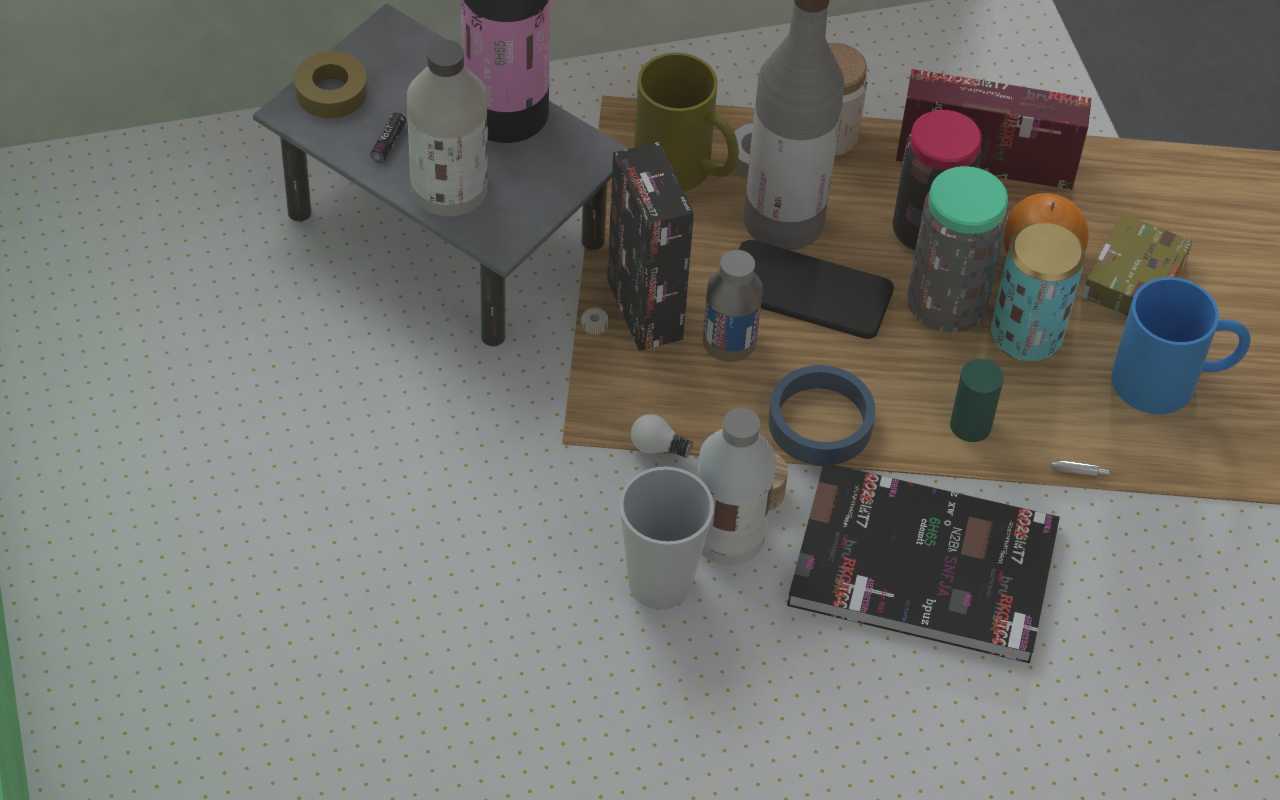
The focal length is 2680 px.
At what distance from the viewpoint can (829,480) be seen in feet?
7.551

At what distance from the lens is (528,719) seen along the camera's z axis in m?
2.169

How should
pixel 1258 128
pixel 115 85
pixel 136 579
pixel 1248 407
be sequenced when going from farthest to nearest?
pixel 1258 128 → pixel 115 85 → pixel 1248 407 → pixel 136 579

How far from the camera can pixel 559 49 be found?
281.0 cm

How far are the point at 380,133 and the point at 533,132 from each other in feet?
0.443

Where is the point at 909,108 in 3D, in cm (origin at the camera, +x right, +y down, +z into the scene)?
(25.0, -27.0, 248.7)

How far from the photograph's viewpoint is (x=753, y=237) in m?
2.481

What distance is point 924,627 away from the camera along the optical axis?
2.217 metres

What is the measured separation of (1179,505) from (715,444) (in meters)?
0.434

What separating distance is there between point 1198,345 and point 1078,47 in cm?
152.9

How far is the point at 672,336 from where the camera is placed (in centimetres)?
239.6

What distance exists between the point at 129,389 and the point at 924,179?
0.728 meters

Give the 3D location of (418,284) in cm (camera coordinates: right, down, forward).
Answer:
(-20.1, -10.5, 243.6)

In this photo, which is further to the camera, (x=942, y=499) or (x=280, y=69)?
(x=280, y=69)

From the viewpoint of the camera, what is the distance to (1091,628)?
2243 millimetres

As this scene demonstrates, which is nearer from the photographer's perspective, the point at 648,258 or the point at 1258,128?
the point at 648,258

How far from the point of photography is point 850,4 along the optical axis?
112.93 inches
